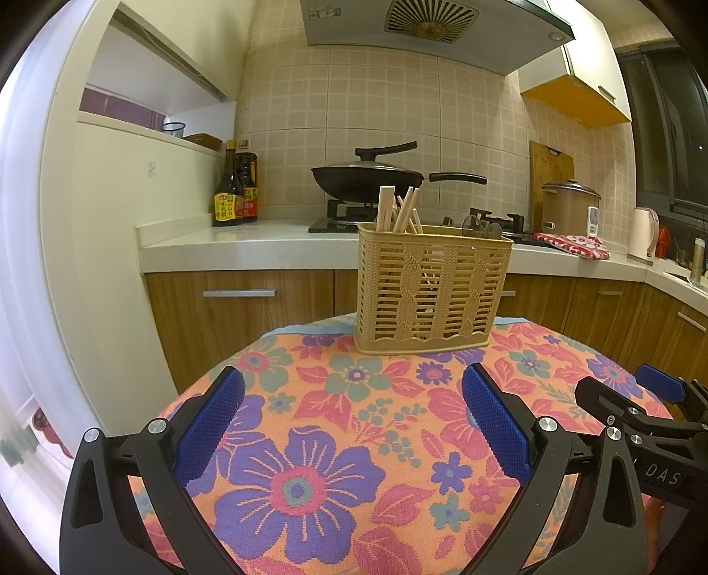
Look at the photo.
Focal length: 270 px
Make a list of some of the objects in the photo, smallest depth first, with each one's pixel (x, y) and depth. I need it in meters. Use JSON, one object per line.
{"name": "floral tablecloth", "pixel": [334, 458], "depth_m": 0.178}
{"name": "beige plastic basket", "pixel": [440, 289], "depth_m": 0.294}
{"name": "black frying pan", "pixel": [360, 181], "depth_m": 0.616}
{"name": "black gas stove", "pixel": [513, 228], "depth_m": 0.700}
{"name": "soy sauce bottle", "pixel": [229, 198], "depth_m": 0.704}
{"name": "brown cooking pot", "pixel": [570, 207], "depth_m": 0.744}
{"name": "soy sauce bottle", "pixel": [246, 161], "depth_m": 0.783}
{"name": "wooden cutting board", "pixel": [548, 164], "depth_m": 0.935}

